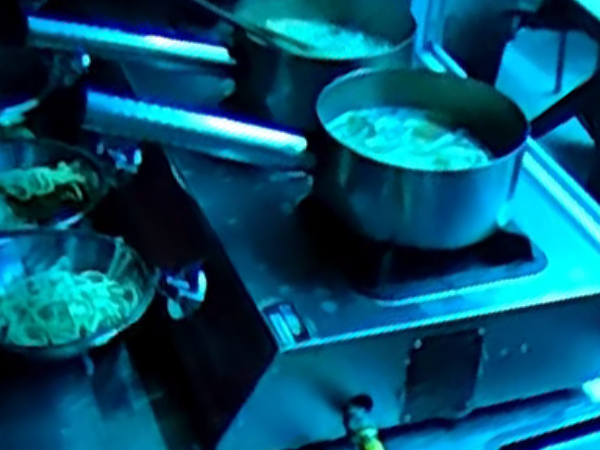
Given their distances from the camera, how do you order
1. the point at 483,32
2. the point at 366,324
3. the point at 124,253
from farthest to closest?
1. the point at 483,32
2. the point at 124,253
3. the point at 366,324

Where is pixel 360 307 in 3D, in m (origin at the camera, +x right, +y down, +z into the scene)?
(0.048, 0.065, 0.899)

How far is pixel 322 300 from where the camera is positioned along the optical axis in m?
0.91

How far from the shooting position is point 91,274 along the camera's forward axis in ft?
3.54

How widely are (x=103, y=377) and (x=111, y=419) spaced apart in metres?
0.07

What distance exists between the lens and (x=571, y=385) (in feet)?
3.24

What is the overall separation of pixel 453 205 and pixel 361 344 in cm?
14.4

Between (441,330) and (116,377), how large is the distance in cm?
29.0

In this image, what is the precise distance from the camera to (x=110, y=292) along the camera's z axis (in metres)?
1.05

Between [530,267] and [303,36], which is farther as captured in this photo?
[303,36]

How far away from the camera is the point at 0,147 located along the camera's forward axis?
1.26m

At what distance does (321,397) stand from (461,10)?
170.9cm

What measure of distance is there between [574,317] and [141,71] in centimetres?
46.7

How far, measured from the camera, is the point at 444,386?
92.8cm

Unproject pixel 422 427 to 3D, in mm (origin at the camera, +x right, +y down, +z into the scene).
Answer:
(103, 170, 939)

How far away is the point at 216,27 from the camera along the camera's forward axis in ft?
4.14

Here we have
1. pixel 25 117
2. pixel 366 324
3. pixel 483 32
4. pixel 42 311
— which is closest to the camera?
pixel 366 324

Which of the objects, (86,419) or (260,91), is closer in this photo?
(86,419)

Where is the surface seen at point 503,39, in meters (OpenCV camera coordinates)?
(0.466, -0.423, 2.598)

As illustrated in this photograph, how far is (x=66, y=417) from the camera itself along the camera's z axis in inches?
36.58

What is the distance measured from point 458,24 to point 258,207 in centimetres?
158.5

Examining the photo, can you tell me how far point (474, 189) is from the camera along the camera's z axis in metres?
0.94
